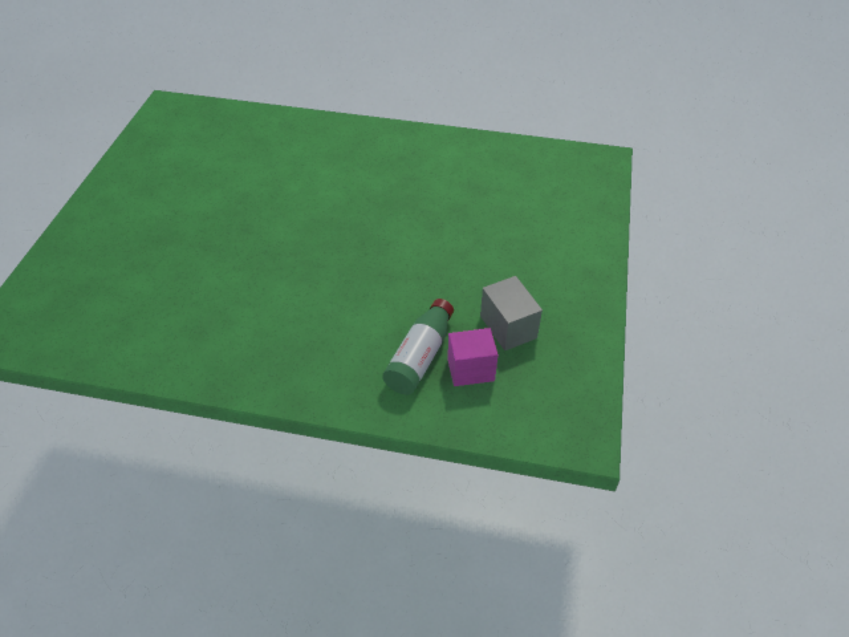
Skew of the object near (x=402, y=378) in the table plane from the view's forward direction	25°
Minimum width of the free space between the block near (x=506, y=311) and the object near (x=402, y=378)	4 cm
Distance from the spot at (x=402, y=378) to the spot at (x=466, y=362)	8 cm
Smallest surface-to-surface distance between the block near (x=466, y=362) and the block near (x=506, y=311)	2 cm
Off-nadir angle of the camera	41°
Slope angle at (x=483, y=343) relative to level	0°
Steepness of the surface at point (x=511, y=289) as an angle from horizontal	0°
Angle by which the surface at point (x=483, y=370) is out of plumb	0°
